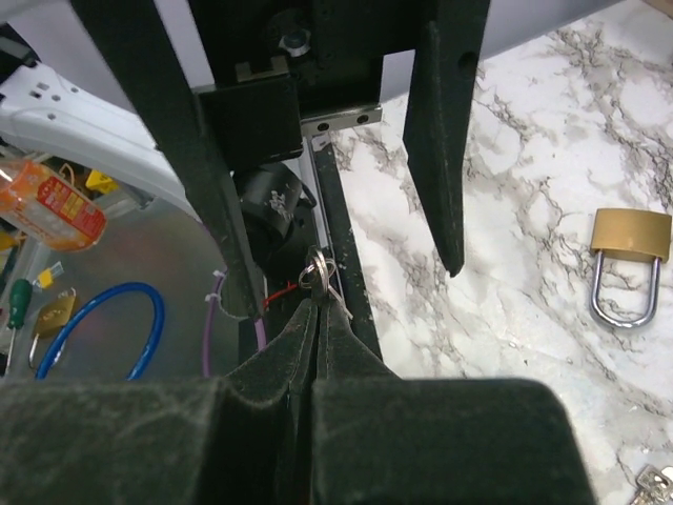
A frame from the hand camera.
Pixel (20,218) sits 598 millimeters from the camera.
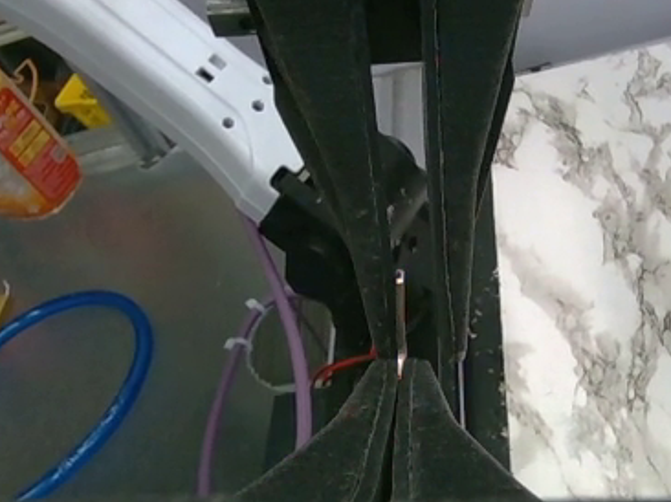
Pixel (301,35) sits 127 millimeters from the camera.
